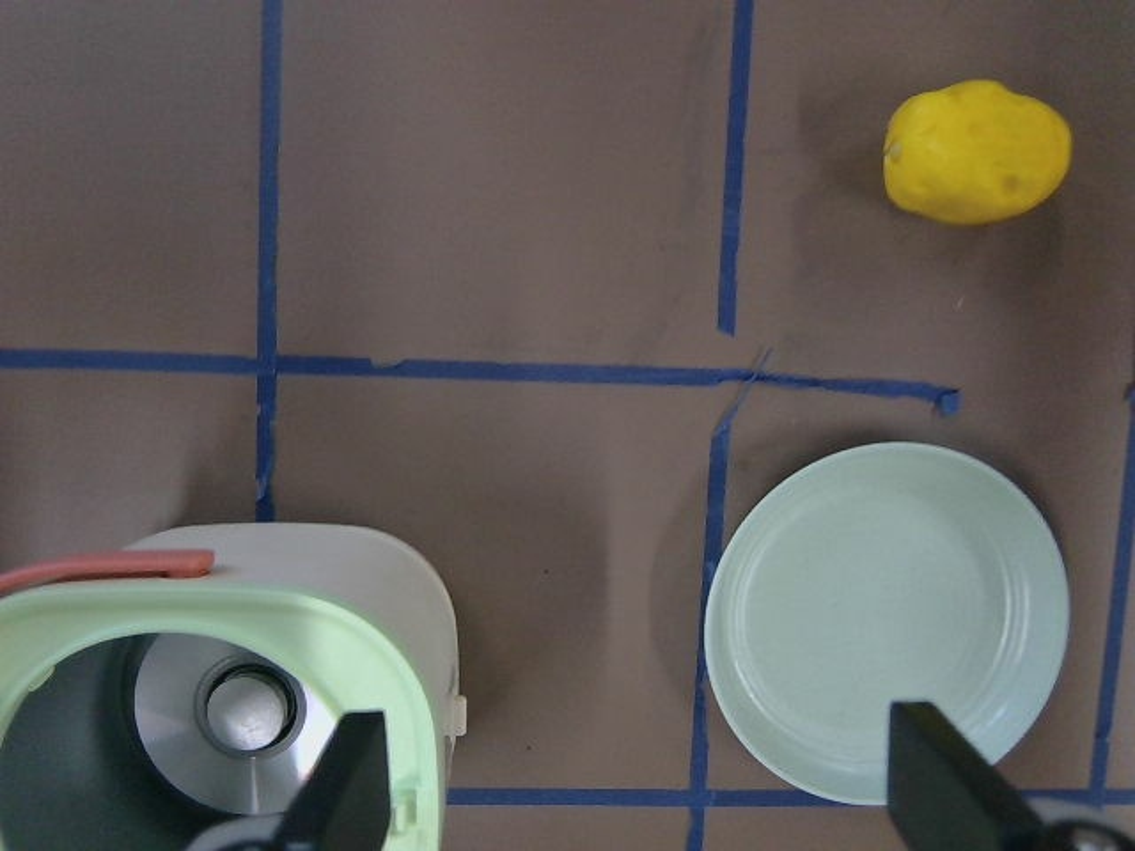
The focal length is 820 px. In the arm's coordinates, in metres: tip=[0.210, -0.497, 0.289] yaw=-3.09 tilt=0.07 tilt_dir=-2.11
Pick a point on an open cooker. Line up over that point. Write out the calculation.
Open cooker: pixel (213, 692)
Going straight down, the gripper lands at: (574, 515)
Offset right in the picture ≈ -0.179 m
Offset up in the picture ≈ -0.076 m
Picture right, in the arm's axes = (cos(yaw), sin(yaw)) = (cos(-3.09), sin(-3.09)) = (-0.999, -0.052)
Picture up, in the arm's axes = (-sin(yaw), cos(yaw)) = (0.052, -0.999)
Move = offset right × picture right + offset up × picture up = -0.179 × (-0.999, -0.052) + (-0.076) × (0.052, -0.999) = (0.175, 0.085) m
Target = tip + move = (0.210, -0.497) + (0.175, 0.085) = (0.385, -0.412) m
Length of the move = √(0.175² + 0.085²) = 0.195 m
Lined up already (within 0.02 m)? 0.195 ≥ 0.02, so no
